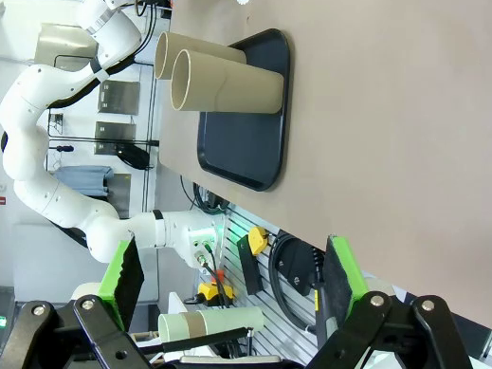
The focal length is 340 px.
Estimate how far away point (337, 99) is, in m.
0.412
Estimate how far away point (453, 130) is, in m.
0.266
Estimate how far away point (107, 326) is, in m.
0.085
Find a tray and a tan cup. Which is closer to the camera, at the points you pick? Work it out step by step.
Tray: at (241, 145), depth ≈ 63.3 cm
Tan cup: at (208, 83), depth ≈ 44.4 cm
Compare the depths: 44.4 < 63.3
Closer to the camera: tan cup
